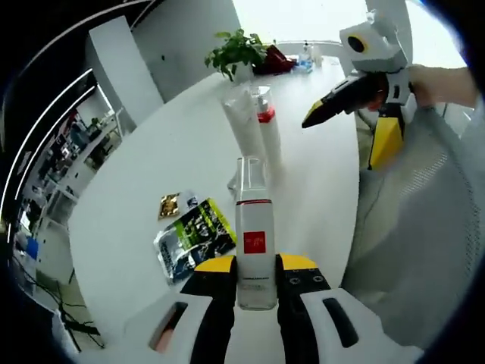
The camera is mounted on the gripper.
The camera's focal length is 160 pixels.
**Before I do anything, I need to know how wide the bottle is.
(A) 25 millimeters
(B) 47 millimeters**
A

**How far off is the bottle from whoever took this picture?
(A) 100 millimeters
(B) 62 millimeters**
A

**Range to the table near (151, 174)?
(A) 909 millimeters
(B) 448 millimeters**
B

